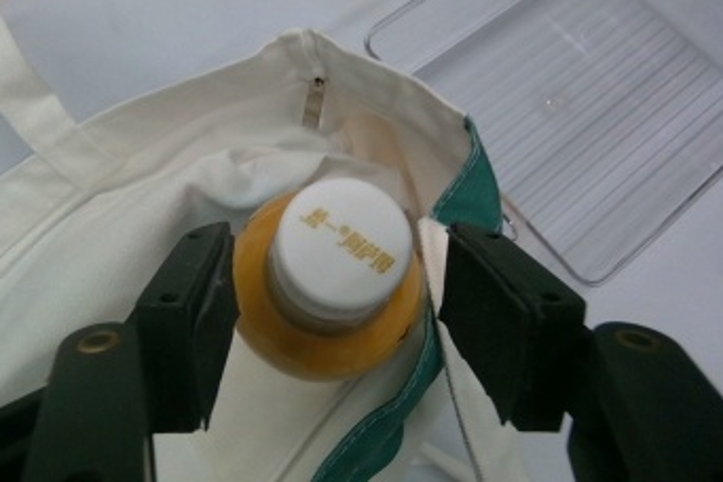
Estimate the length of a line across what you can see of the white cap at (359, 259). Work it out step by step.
Actual span ≈ 2.8 cm
Edge pixels: (282, 221), (401, 280)
Span in pixels = √((401 - 282)² + (280 - 221)²) = 133 px
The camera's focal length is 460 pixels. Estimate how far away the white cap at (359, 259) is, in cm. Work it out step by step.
Distance = focal length · actual span / span in pixels = 460 · 2.8 / 133 = 9.7 cm
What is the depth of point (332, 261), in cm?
9.7
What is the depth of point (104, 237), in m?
0.18
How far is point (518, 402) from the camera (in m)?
0.07
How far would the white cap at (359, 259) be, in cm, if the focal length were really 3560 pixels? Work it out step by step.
Distance = focal length · actual span / span in pixels = 3560 · 2.8 / 133 = 74.9 cm
